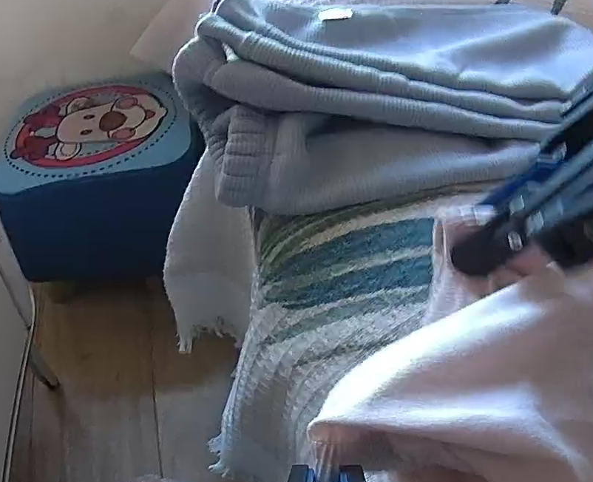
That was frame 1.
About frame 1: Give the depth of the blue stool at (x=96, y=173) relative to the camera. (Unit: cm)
Roughly 59 centimeters from the viewpoint.

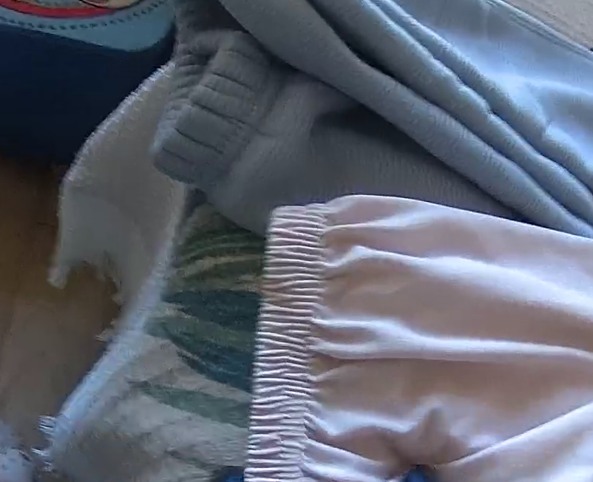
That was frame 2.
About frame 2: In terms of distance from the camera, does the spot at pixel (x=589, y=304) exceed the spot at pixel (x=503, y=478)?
Yes

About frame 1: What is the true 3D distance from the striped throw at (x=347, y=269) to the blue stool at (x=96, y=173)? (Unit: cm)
Somewhere around 41 centimeters.

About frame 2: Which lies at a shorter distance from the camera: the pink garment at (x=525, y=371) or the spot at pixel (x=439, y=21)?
The pink garment at (x=525, y=371), I think.

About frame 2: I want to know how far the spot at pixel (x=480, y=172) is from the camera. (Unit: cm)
It's 20 centimeters away.

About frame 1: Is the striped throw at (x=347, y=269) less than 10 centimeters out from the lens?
No

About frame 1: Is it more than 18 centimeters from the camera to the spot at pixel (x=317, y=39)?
Yes

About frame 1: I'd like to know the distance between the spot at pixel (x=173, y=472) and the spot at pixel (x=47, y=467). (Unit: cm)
I get 16 centimeters.

